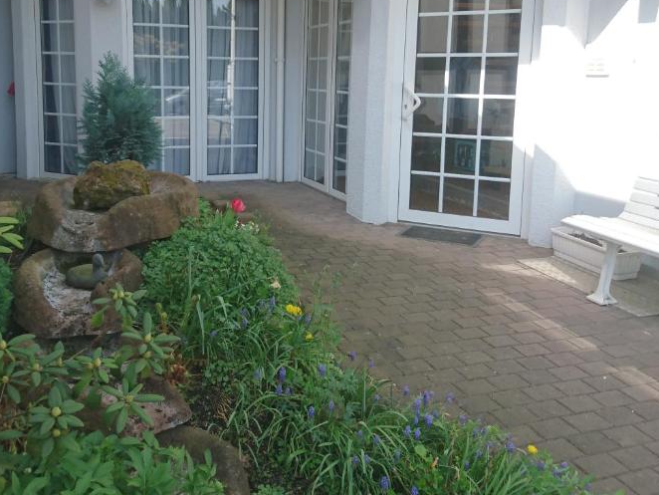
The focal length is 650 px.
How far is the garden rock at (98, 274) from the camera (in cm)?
331.8
